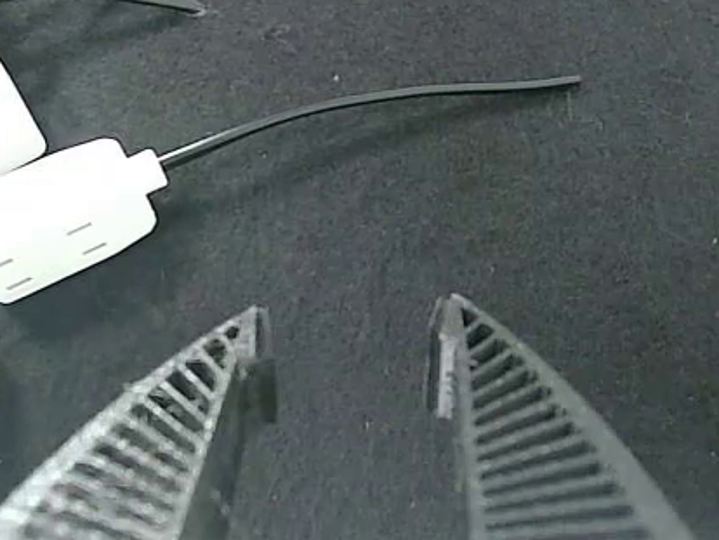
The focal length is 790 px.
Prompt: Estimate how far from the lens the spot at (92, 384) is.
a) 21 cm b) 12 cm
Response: a

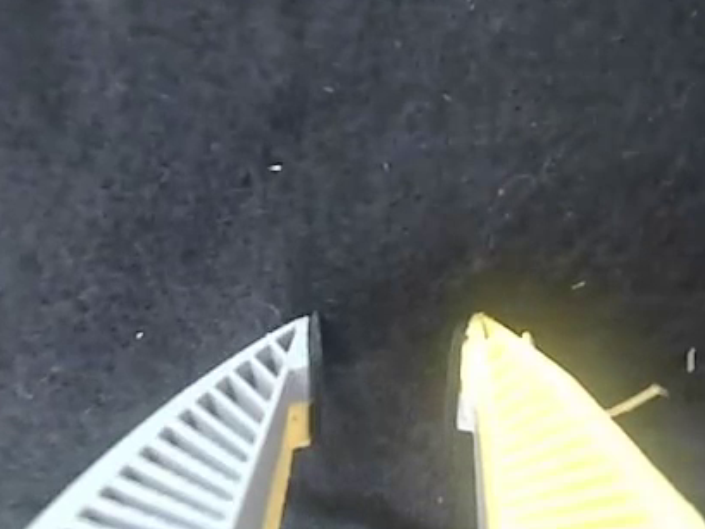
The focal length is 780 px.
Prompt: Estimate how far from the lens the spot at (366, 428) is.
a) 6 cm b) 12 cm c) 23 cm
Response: b

